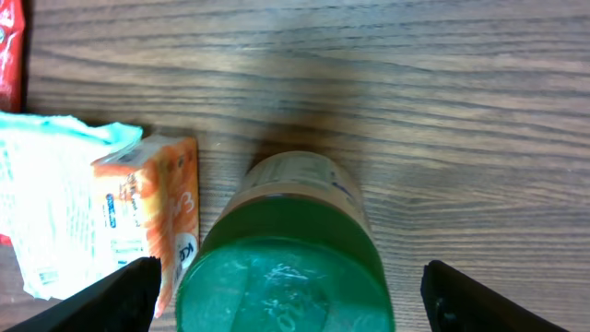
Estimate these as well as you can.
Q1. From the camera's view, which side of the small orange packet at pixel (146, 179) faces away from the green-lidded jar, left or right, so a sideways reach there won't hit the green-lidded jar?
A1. left

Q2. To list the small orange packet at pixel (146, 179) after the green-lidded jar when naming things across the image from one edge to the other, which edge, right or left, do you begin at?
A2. right

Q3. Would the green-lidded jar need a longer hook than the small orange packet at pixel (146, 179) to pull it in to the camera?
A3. no

